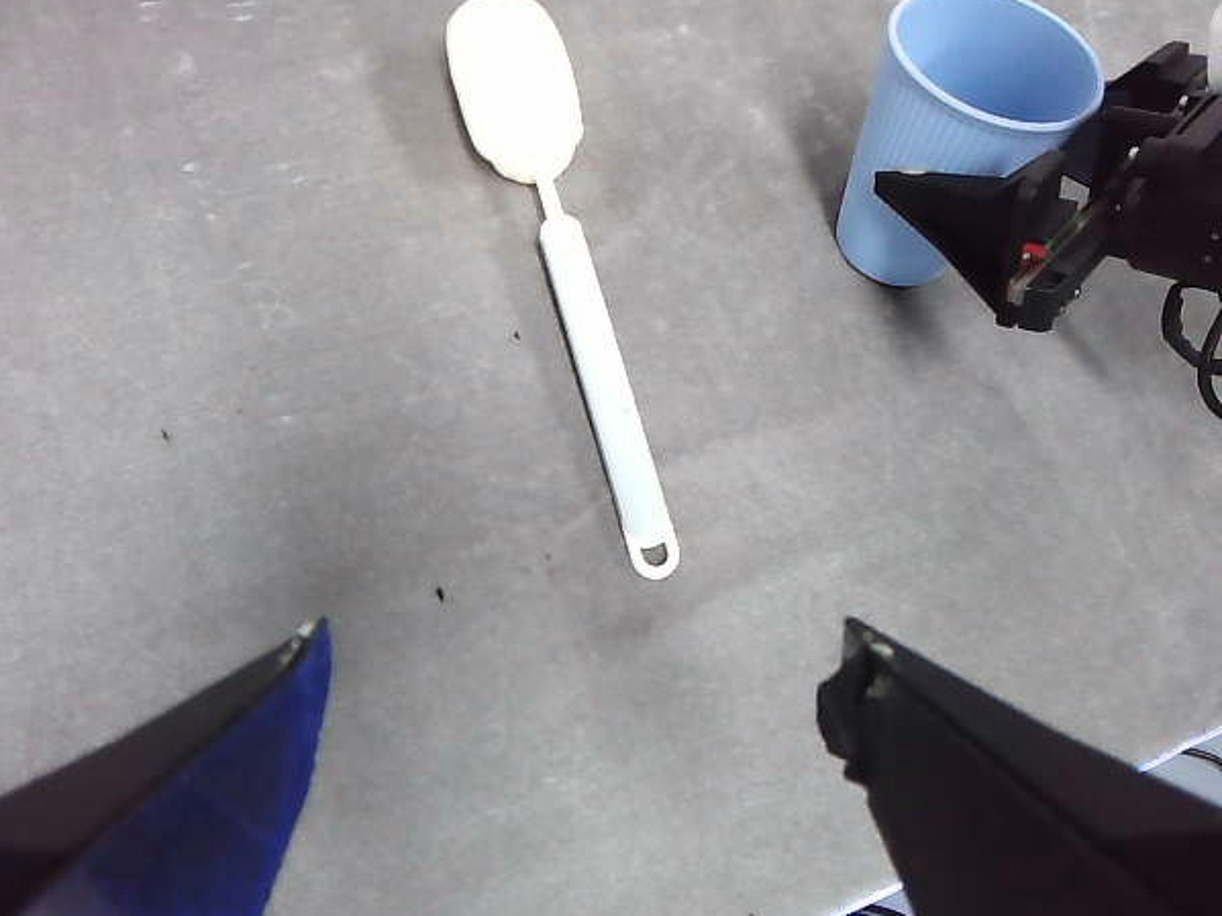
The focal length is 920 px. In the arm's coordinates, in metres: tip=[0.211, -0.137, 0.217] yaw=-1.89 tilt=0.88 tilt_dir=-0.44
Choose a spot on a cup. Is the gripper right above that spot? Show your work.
Cup: pixel (984, 86)
Where the gripper would land: (503, 845)
Gap right in the picture: about 0.190 m
Gap up in the picture: about 0.290 m
Picture right, in the arm's axes = (cos(yaw), sin(yaw)) = (cos(-1.89), sin(-1.89)) = (-0.314, -0.949)
Picture up, in the arm's axes = (-sin(yaw), cos(yaw)) = (0.949, -0.314)
Move = gap right * picture right + gap up * picture up = 0.190 * (-0.314, -0.949) + 0.290 * (0.949, -0.314) = (0.216, -0.271) m
Goal = tip + move = (0.211, -0.137) + (0.216, -0.271) = (0.427, -0.408) m
Distance to move = sqrt(0.216^2 + (-0.271)^2) = 0.347 m
Lined up (within 0.02 m)? 0.347 >= 0.02, so no
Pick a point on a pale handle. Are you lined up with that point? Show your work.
Pale handle: pixel (606, 392)
Where the gripper would land: (503, 845)
Gap right in the picture: about 0.036 m
Gap up in the picture: about 0.170 m
Picture right, in the arm's axes = (cos(yaw), sin(yaw)) = (cos(-1.89), sin(-1.89)) = (-0.314, -0.949)
Picture up, in the arm's axes = (-sin(yaw), cos(yaw)) = (0.949, -0.314)
Move = gap right * picture right + gap up * picture up = 0.036 * (-0.314, -0.949) + 0.170 * (0.949, -0.314) = (0.150, -0.088) m
Goal = tip + move = (0.211, -0.137) + (0.150, -0.088) = (0.361, -0.225) m
Distance to move = sqrt(0.150^2 + (-0.088)^2) = 0.174 m
Lined up (within 0.02 m)? 0.174 >= 0.02, so no
